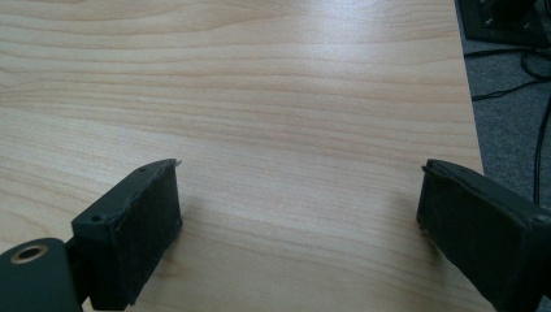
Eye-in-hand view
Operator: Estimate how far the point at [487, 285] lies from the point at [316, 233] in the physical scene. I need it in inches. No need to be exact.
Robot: 2 in
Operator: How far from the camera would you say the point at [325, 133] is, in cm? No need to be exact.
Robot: 12 cm
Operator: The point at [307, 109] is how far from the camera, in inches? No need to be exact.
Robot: 5 in
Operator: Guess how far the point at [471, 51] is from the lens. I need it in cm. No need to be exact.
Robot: 116 cm
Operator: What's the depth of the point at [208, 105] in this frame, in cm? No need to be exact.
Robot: 12 cm
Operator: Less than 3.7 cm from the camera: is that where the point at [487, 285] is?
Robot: no
